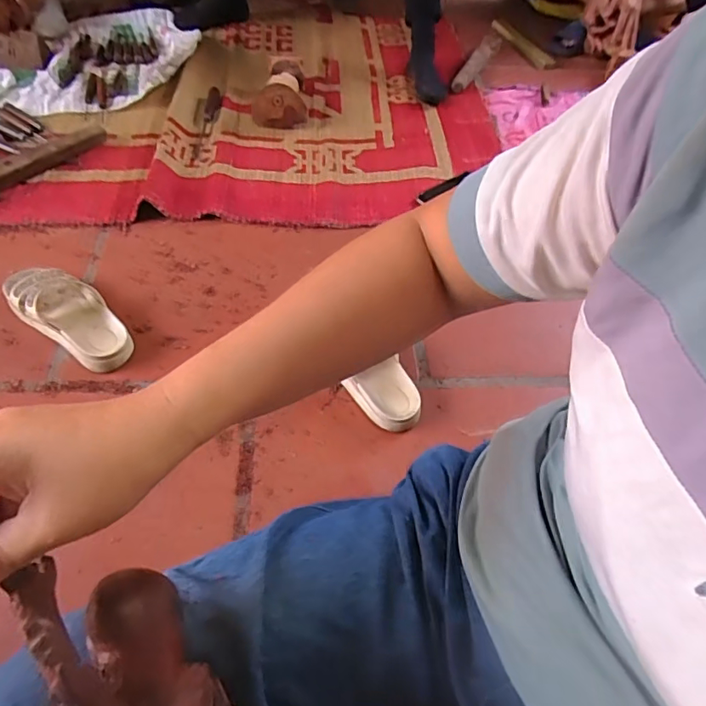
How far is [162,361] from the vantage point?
70.8cm

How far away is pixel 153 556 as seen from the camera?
0.557 meters

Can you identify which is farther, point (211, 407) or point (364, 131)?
point (364, 131)

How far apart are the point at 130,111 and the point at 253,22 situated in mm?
527

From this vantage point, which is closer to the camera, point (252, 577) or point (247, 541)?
point (252, 577)

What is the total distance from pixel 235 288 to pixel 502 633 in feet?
2.039

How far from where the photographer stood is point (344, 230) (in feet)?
2.990

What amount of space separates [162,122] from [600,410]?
1071 millimetres

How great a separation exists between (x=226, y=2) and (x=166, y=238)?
2.828 feet

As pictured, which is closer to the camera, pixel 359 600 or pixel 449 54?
pixel 359 600

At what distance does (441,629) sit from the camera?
371 mm

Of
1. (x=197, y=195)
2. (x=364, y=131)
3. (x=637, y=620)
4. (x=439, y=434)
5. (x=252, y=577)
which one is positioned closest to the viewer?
(x=637, y=620)

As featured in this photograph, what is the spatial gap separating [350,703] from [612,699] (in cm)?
17.5

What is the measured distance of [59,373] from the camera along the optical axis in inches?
27.32

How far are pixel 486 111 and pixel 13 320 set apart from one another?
1.032 meters

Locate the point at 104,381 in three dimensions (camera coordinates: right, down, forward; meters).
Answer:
(-0.332, 0.038, 0.687)

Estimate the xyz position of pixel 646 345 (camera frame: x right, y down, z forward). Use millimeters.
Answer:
(122, -3, 215)

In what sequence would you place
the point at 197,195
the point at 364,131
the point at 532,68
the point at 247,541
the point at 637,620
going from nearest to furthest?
the point at 637,620 → the point at 247,541 → the point at 197,195 → the point at 364,131 → the point at 532,68

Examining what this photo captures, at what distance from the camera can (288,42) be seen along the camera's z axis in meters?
1.326

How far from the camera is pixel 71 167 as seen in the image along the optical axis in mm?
934

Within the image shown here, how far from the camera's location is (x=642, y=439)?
0.730 feet

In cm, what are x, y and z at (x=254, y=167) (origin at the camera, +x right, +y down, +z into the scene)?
(-19.0, -35.8, 99.5)

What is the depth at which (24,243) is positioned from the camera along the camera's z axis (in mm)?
823
